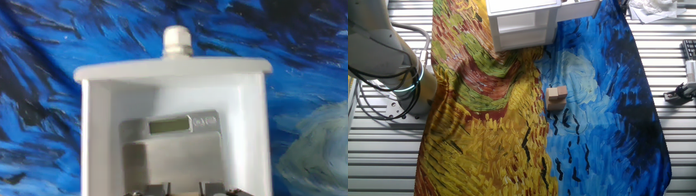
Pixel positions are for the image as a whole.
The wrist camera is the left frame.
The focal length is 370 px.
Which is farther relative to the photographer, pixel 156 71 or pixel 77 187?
pixel 77 187

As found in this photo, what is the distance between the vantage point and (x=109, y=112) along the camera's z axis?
38.9 cm

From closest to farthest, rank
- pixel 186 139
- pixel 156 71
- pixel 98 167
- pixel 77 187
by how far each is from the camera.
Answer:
pixel 156 71 → pixel 98 167 → pixel 186 139 → pixel 77 187

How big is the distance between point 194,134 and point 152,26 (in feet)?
0.641

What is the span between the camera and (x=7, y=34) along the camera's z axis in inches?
19.44

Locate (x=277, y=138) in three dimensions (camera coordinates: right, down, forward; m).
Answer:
(0.138, 0.054, 0.494)

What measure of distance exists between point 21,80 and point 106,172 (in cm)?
21.5

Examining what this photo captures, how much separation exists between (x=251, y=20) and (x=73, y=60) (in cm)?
24.9

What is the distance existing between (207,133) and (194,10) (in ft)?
0.675

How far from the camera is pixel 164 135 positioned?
381 millimetres

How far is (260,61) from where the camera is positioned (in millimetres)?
318

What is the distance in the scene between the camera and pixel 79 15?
0.515 meters

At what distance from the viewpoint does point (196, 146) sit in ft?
1.238

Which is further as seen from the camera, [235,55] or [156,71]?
[235,55]

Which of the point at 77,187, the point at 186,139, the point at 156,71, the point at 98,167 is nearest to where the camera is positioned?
the point at 156,71

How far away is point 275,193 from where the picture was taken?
19.12 inches

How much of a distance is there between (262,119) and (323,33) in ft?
0.846

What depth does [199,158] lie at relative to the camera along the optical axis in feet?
1.230

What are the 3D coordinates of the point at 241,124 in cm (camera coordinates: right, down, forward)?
(7.0, 2.7, 38.5)

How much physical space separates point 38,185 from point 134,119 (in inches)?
7.68

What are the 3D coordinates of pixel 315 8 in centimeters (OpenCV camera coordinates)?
(19.7, -12.4, 51.0)

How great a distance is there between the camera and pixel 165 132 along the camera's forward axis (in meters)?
0.382

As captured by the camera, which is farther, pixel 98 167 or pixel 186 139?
pixel 186 139
